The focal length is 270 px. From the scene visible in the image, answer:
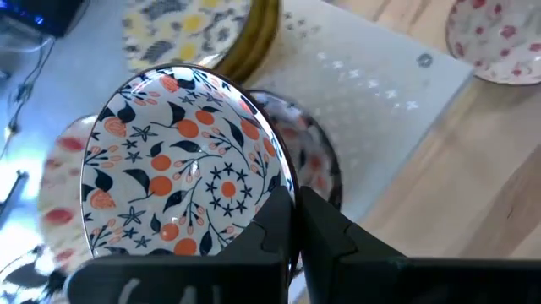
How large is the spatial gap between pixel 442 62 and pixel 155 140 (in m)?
0.193

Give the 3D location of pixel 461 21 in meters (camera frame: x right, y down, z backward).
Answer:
(0.204, -0.143, -0.292)

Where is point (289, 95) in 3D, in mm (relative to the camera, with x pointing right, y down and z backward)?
(14, -50, -233)

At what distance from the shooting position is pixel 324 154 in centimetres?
15.1

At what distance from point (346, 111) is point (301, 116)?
0.224 ft

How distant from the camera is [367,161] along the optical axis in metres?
0.202

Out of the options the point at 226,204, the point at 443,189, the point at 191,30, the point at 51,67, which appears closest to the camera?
the point at 226,204

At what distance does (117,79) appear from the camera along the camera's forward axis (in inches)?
75.09

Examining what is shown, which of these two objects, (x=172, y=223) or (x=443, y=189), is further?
(x=443, y=189)

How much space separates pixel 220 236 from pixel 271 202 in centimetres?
6.4

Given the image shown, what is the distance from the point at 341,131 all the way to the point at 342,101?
0.077 ft

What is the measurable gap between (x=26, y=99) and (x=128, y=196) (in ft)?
10.259

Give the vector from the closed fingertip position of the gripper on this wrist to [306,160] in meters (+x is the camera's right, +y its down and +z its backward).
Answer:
(0.009, -0.015, -0.045)

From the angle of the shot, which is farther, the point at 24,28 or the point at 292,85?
the point at 24,28

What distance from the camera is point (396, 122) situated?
19.6cm

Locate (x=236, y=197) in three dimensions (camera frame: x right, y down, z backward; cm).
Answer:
(-1.9, 2.2, -14.1)

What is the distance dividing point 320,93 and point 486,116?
0.214 m

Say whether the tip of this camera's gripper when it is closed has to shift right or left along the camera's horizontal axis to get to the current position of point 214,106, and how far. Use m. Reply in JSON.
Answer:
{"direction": "left", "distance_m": 0.036}

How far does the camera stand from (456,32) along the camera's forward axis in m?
0.297

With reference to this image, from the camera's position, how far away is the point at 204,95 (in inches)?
4.74

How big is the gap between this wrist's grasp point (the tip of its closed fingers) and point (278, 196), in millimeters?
18

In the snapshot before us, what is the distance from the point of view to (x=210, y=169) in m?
0.147

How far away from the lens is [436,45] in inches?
12.91

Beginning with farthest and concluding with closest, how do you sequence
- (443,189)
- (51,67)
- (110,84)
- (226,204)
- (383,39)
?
1. (51,67)
2. (110,84)
3. (443,189)
4. (383,39)
5. (226,204)

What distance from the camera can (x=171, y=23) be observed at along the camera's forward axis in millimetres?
226

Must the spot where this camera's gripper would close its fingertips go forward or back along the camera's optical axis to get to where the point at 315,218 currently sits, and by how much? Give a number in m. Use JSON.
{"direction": "back", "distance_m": 0.032}

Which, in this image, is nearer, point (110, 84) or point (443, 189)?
point (443, 189)
